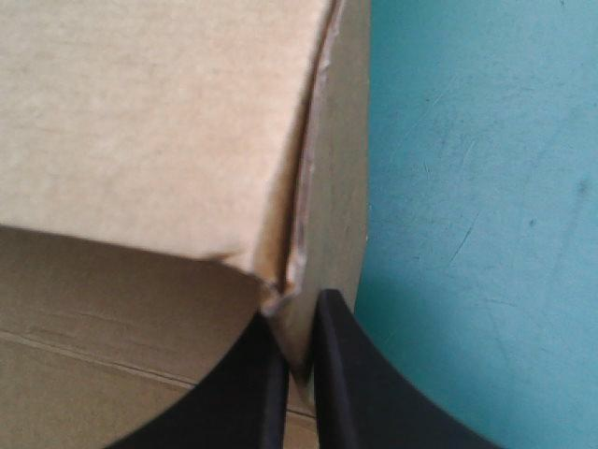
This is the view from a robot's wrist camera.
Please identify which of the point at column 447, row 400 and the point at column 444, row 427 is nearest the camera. point at column 444, row 427
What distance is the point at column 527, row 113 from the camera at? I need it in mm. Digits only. 309
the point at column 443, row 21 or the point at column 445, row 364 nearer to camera point at column 445, row 364
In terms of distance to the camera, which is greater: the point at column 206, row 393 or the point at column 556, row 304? point at column 556, row 304
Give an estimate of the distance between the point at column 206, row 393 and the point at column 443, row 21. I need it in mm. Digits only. 350
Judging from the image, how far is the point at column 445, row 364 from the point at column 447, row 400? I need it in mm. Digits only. 20
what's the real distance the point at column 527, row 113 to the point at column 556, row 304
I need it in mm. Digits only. 125
